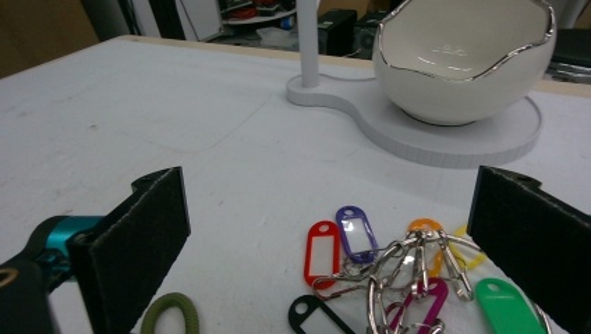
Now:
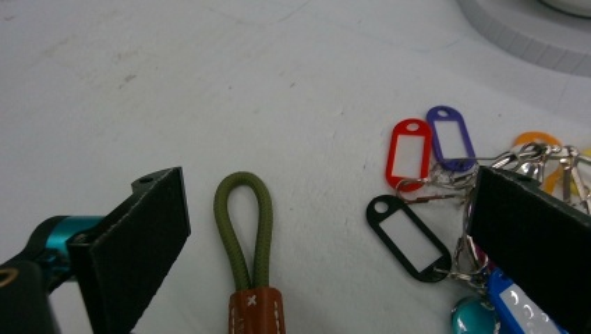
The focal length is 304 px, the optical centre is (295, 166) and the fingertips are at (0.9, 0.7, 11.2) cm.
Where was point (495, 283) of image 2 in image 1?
out of view
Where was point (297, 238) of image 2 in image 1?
out of view
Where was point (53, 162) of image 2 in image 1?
out of view
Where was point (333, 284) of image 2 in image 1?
out of view
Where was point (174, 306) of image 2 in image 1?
out of view
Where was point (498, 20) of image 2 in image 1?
[382, 132]
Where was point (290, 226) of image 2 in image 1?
out of view
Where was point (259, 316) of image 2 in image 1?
out of view
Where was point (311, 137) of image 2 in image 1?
[237, 249]
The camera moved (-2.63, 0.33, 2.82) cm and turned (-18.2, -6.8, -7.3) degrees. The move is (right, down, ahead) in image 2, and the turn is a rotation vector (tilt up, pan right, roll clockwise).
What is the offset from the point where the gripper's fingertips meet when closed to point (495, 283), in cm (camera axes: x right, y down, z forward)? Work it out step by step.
Match in image 1: out of view, so can't triangulate
Estimated depth ≈ 11.7 cm
Right of the camera = (x - centre x) * depth / focal length = (495 - 295) * 11.7 / 304 = 7.7 cm
Down from the camera = (y - centre y) * depth / focal length = (283 - 166) * 11.7 / 304 = 4.5 cm
From the fingertips = (right, down, depth) - fingertips = (7.7, 4.5, 11.7) - (0.9, 0.7, 11.2) = (6.8, 3.8, 0.5) cm
Between the fingers? no
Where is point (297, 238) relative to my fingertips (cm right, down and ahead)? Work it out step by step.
Match in image 1: out of view, so can't triangulate
Estimated depth ≈ 15.3 cm
Right of the camera = (x - centre x) * depth / focal length = (297 - 295) * 15.3 / 304 = 0.1 cm
Down from the camera = (y - centre y) * depth / focal length = (238 - 166) * 15.3 / 304 = 3.6 cm
From the fingertips = (right, down, depth) - fingertips = (0.1, 3.6, 15.3) - (0.9, 0.7, 11.2) = (-0.8, 2.9, 4.1) cm
Between the fingers? no
